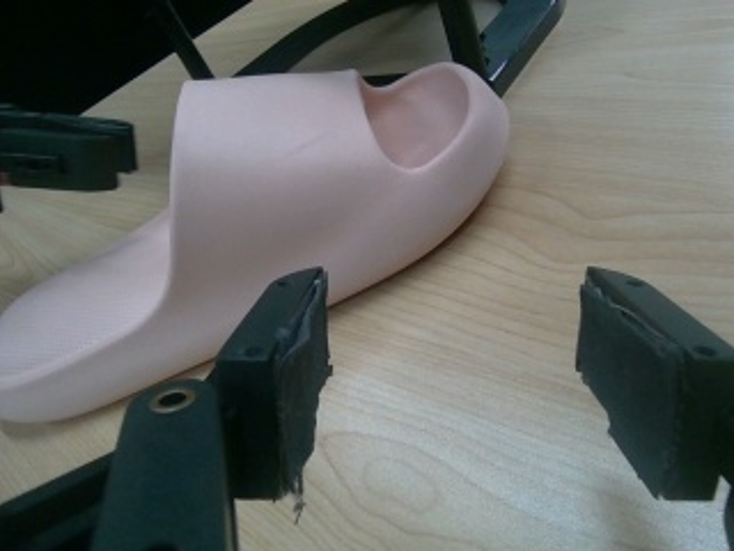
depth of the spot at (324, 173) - 18.2 cm
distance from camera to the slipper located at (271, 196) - 18.1 cm
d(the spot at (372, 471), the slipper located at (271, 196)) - 9.9 cm
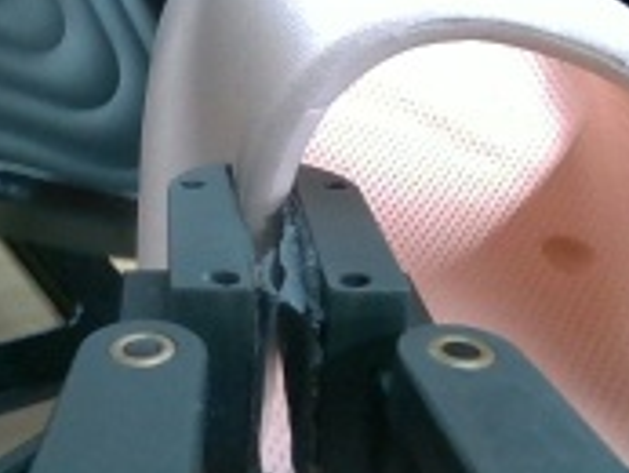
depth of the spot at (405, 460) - 7.7 cm
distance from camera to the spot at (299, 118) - 10.4 cm
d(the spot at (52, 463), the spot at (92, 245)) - 21.6 cm
